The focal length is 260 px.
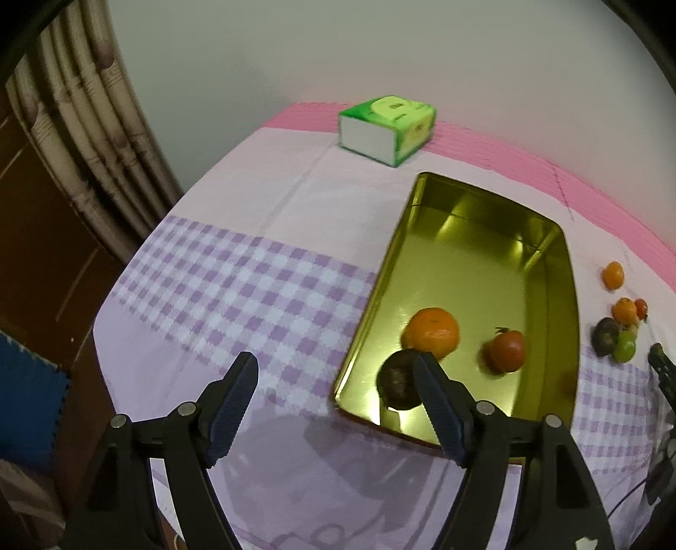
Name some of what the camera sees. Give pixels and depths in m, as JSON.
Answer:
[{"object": "dark mangosteen", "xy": [397, 383], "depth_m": 0.162}, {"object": "red tomato", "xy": [507, 350], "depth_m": 0.164}]

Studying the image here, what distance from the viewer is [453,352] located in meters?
0.194

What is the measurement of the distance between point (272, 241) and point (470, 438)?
0.245 meters

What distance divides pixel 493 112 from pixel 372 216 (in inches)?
14.50

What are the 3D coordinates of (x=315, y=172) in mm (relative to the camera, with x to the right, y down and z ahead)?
(-27, -151, 323)

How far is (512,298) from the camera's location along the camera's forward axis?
213 mm

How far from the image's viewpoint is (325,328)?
0.691 feet

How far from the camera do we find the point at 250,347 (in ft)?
0.668

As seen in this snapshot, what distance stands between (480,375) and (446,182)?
0.189 metres

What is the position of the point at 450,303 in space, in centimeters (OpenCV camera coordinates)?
(10.1, 1.5, 21.6)

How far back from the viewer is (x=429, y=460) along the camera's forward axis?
0.152 metres

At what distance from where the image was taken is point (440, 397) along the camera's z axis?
0.081 metres

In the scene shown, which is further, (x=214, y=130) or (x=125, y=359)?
(x=214, y=130)

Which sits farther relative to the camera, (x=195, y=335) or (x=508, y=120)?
(x=508, y=120)

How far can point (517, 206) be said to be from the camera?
21.5 centimetres

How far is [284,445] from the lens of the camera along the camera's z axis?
165mm

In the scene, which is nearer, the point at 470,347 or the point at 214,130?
the point at 470,347

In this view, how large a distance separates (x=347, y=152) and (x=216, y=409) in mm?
367
